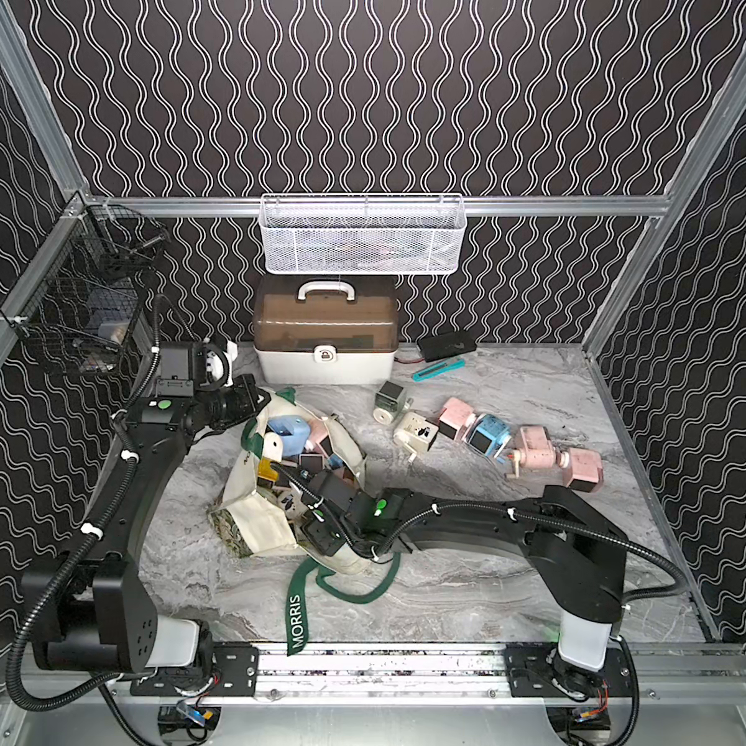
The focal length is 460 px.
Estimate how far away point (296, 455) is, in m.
0.915
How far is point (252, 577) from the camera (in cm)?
85.5
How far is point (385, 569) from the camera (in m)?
0.861
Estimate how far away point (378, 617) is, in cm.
81.4
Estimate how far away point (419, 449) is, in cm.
101.4
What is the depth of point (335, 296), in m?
1.029
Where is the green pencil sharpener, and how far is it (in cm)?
(390, 398), 101.5 cm
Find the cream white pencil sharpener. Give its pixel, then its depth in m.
(413, 432), 1.003 m
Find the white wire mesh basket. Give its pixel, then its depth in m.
(421, 230), 0.611 m
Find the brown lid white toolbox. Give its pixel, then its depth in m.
(321, 329), 1.092 m
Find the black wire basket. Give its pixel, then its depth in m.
(78, 312), 0.953 m
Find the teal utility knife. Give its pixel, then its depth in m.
(432, 370), 1.166 m
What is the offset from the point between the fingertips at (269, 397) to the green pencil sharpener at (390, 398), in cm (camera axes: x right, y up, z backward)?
23.3, -0.4, -18.8
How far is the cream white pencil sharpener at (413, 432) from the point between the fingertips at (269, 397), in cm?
34.2
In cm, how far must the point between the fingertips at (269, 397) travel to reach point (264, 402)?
2.8
